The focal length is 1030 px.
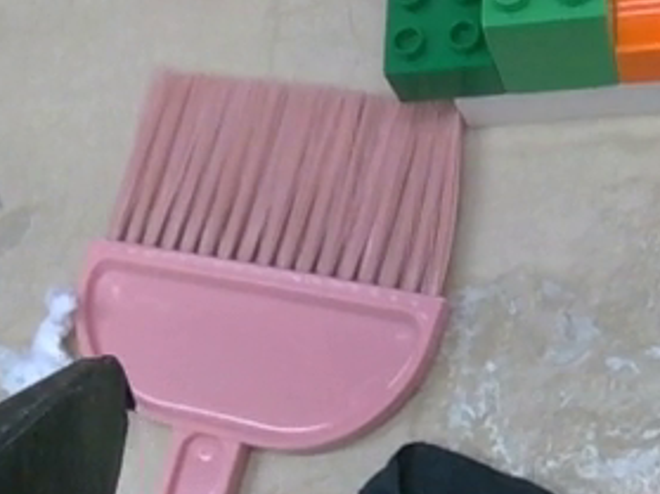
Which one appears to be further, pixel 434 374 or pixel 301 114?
pixel 301 114

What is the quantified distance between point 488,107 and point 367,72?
5.0cm

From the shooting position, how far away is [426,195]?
308 mm

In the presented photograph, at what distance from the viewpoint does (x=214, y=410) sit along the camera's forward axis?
1.021 ft

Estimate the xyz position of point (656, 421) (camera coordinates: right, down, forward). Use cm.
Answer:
(8.7, 4.7, 26.8)

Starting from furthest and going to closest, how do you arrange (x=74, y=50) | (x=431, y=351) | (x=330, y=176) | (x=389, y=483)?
(x=74, y=50) > (x=330, y=176) > (x=431, y=351) > (x=389, y=483)

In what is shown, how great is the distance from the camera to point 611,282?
11.22 inches

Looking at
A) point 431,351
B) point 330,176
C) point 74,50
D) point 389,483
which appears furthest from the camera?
point 74,50

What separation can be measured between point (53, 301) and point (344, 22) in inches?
5.17

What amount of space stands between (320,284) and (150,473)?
7.7 centimetres

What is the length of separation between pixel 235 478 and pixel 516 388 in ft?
0.282

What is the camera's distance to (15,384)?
335 millimetres

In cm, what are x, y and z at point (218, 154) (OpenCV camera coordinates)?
(-3.6, -3.0, 34.1)

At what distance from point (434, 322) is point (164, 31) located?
6.00 inches

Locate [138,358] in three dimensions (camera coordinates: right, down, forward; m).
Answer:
(-0.059, 0.035, 0.326)

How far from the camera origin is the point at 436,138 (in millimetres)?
312

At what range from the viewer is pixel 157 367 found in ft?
1.059

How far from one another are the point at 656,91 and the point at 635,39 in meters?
0.020

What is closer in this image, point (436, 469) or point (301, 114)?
point (436, 469)

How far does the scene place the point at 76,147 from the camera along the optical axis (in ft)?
1.197

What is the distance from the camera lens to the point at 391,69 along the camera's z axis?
29.0 centimetres

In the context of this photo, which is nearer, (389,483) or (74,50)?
(389,483)

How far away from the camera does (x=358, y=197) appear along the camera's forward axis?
318 mm
